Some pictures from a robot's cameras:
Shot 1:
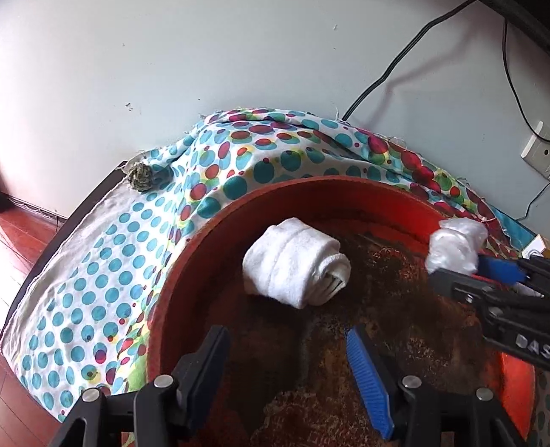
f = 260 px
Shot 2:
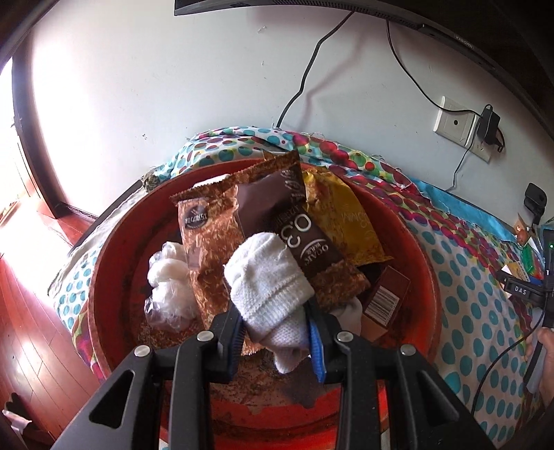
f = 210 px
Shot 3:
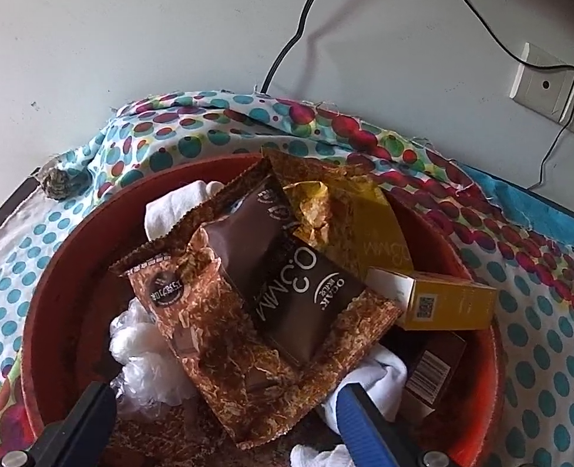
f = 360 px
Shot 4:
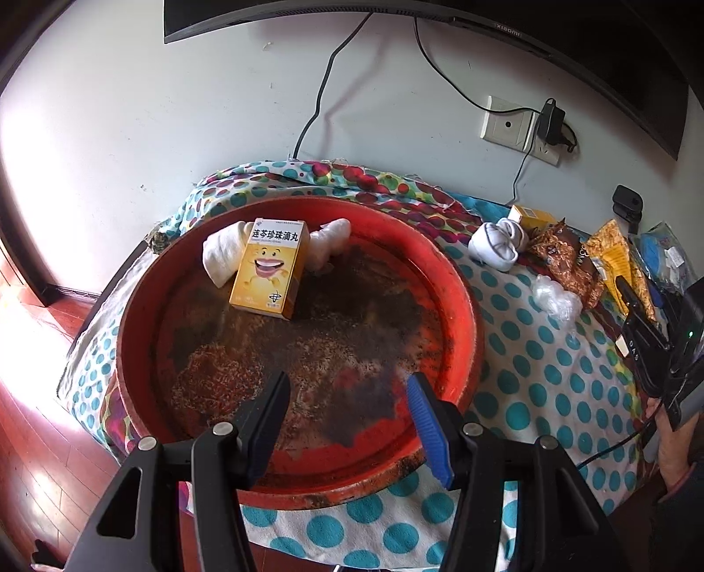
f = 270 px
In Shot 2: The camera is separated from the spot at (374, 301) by 5.9 inches.
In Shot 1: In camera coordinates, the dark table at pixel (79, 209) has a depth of 16.6 inches.
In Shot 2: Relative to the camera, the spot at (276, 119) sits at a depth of 15.5 inches.
